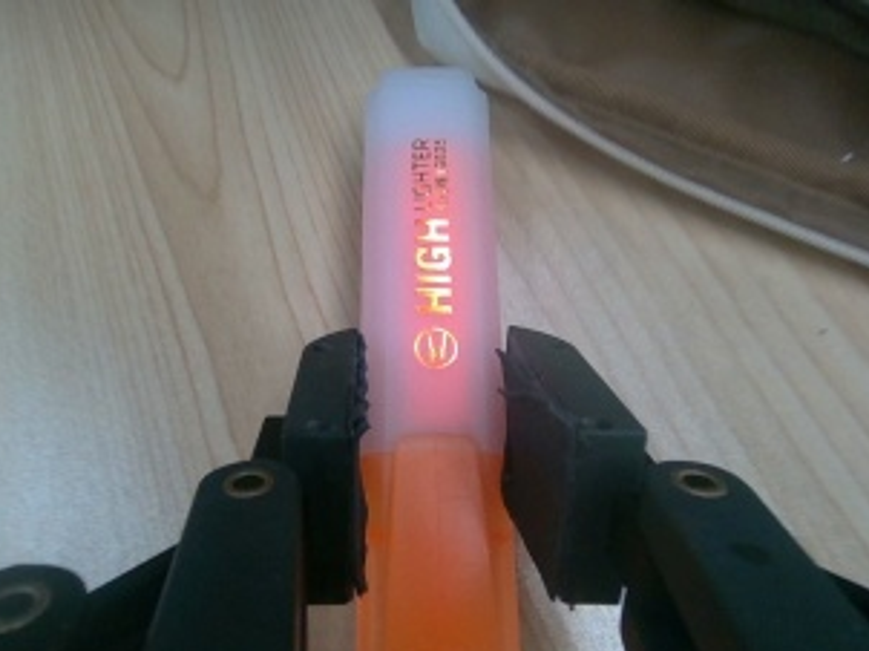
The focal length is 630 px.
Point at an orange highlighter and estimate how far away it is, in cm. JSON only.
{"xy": [435, 606], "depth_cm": 7.3}
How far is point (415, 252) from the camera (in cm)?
9.5
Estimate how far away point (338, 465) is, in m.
0.07
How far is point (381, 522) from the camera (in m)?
0.08
